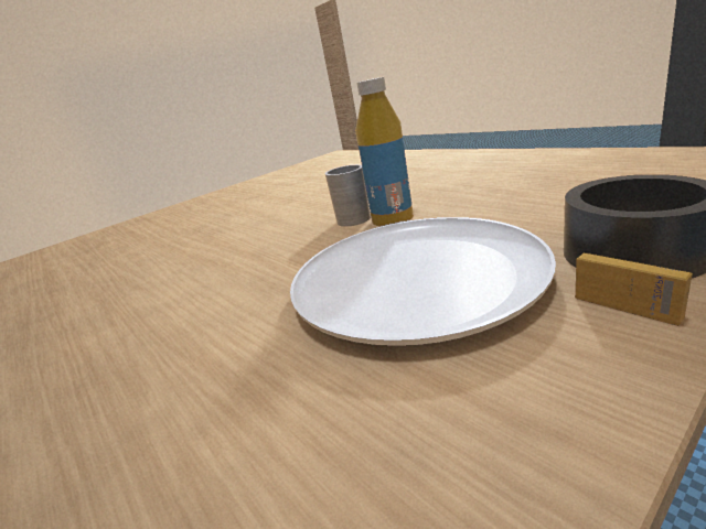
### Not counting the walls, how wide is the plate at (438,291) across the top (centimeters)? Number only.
20.4

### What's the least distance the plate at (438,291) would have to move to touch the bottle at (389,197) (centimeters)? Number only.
4.0

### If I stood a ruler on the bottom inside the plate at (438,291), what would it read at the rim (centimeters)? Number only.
1.4

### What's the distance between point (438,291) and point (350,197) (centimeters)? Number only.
21.1

